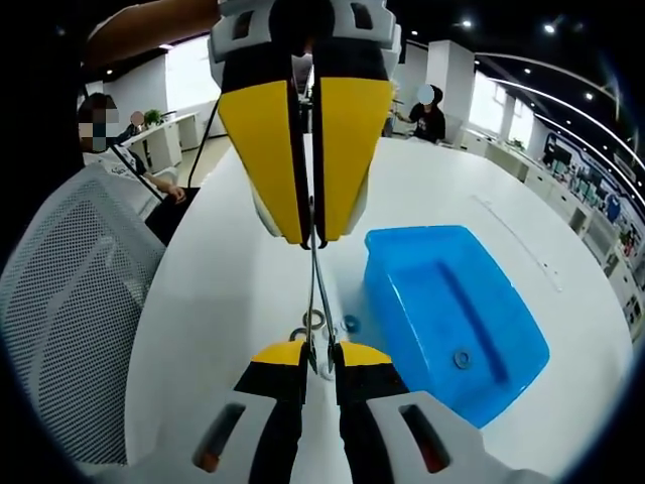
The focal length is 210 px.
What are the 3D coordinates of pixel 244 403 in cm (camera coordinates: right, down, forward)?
(-2.6, 5.1, 5.2)

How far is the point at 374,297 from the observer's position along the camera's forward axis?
6.95 inches

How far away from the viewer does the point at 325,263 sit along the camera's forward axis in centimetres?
21.9

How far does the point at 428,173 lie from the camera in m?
0.449

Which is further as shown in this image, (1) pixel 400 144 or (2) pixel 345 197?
(1) pixel 400 144

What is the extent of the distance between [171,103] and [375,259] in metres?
5.246

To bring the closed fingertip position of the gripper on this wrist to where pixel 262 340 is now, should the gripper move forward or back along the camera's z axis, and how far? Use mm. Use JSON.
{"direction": "forward", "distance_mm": 27}

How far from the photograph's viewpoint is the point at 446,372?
0.128 metres

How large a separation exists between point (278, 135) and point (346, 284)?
16.6cm

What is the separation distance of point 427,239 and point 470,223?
18.5 centimetres

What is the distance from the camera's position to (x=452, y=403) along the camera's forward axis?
107 millimetres

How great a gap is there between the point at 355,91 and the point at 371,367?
3.84 inches

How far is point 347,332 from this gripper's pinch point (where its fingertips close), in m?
0.039

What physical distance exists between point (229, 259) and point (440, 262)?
0.234m

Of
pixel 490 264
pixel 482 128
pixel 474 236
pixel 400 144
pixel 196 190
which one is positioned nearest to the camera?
pixel 490 264

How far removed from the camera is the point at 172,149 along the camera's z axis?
245.6cm

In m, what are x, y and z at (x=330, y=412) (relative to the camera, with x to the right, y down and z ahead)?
(0.004, 0.112, 0.112)

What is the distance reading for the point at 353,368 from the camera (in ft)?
0.251

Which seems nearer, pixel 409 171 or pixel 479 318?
pixel 479 318

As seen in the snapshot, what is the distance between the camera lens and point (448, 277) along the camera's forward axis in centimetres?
20.3

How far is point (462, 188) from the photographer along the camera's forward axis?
41.2 centimetres

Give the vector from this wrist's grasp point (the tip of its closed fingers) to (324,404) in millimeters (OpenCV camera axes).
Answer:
(-4, 46, -9)

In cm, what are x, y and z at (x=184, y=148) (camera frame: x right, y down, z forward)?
(-269.0, -189.9, 317.0)

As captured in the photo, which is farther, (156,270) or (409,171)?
(409,171)

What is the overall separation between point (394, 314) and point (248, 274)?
14.1 centimetres

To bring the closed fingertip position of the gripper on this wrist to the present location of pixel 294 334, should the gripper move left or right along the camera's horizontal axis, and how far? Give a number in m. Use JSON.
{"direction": "left", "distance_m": 0.027}

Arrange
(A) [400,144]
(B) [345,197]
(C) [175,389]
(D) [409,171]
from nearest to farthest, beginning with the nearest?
(B) [345,197] → (C) [175,389] → (D) [409,171] → (A) [400,144]
